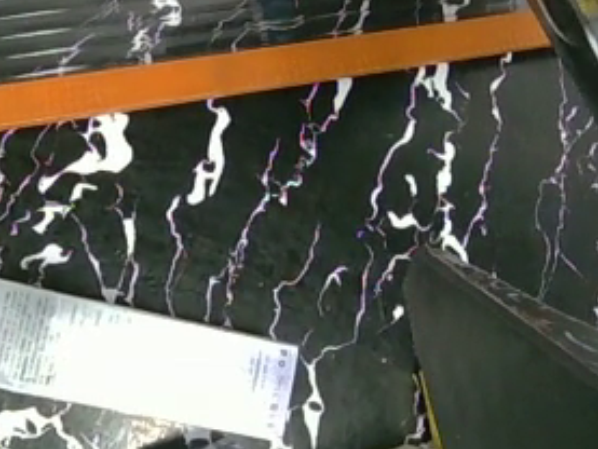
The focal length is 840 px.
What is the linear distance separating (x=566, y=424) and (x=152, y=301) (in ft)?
1.066

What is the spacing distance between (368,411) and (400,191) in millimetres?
115

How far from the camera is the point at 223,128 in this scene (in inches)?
16.91

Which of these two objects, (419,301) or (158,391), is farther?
(158,391)

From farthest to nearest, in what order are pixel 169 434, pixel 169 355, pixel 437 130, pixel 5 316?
pixel 437 130
pixel 169 434
pixel 169 355
pixel 5 316

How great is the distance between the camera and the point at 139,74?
0.393 metres

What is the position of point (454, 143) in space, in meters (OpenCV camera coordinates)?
(0.084, -0.045, 0.476)

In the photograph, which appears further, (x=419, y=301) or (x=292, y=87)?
(x=292, y=87)

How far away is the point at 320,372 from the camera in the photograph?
1.425 ft

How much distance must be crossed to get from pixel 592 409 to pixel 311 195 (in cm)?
35.2

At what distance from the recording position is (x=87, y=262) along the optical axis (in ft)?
1.304

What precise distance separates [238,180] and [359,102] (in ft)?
0.267

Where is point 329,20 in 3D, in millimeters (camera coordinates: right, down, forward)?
(16, -111, 456)

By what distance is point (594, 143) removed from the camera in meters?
0.509

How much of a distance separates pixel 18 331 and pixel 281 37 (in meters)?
0.206

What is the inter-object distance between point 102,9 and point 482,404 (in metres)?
0.341

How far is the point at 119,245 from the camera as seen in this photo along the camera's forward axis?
0.404m

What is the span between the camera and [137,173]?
41.1 centimetres

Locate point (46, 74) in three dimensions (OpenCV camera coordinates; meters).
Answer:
(-0.124, -0.073, 0.397)

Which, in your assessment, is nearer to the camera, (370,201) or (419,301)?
(419,301)

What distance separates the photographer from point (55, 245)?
1.289ft

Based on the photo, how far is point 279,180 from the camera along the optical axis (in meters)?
0.437

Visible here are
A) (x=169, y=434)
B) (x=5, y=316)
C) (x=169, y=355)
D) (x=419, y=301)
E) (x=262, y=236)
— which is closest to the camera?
(x=419, y=301)
